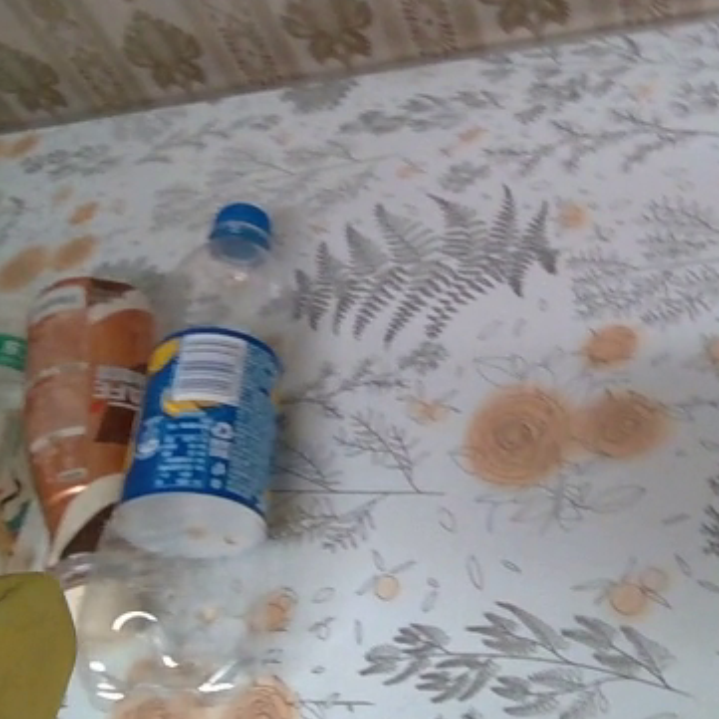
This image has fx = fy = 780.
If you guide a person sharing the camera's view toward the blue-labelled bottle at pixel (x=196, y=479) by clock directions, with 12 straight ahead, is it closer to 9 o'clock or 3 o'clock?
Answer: 9 o'clock.
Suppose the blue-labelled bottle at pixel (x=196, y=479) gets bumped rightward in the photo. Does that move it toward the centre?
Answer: Yes.
